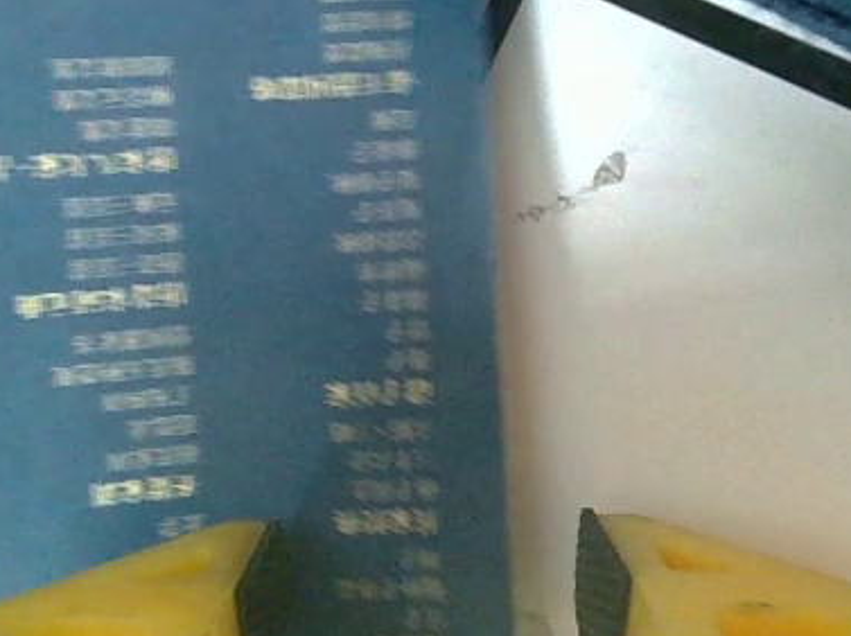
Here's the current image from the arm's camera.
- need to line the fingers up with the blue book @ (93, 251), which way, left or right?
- Left.
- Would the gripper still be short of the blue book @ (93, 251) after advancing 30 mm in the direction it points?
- No.
